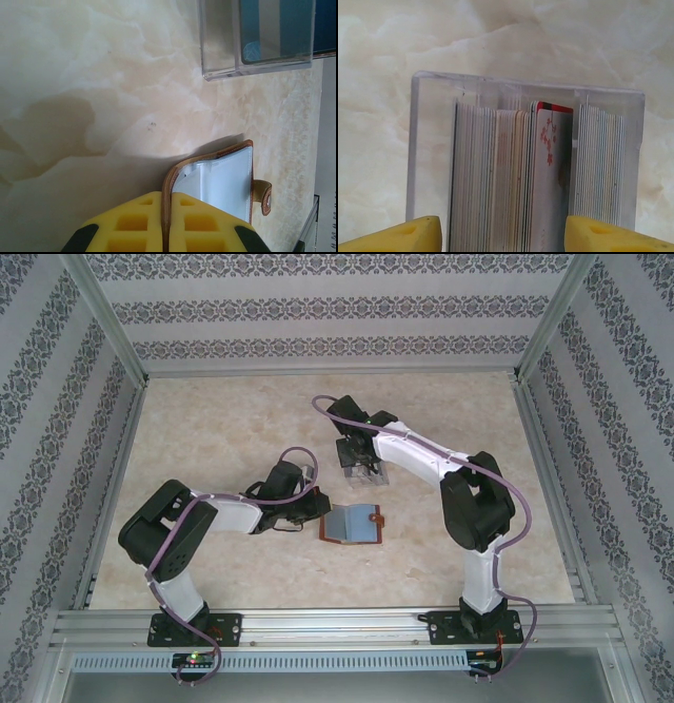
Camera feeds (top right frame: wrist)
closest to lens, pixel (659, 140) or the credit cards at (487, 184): credit cards at (487, 184)
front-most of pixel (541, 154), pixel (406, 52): pixel (541, 154)
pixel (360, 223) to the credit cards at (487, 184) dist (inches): 4.5
